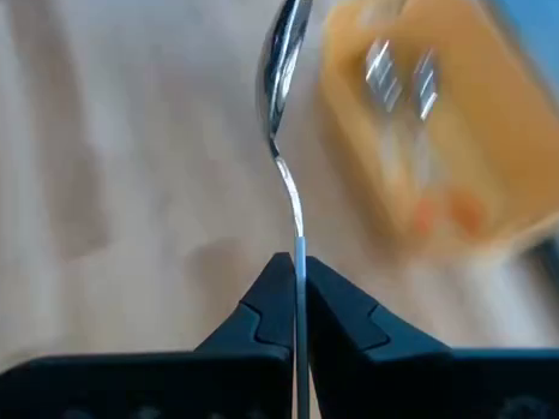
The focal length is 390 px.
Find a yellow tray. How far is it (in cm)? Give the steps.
Location: (515, 156)
Edge pixels: (357, 187), (523, 62)
Size in the image = √((523 - 357)² + (187 - 62)²) = 208 px
Real size ≈ 15.6 cm
Depth = focal length × real size / size in the image = 390 × 15.6 / 208 = 29.2 cm
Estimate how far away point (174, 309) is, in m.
0.264
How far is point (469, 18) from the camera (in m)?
0.315
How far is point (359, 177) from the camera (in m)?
0.315
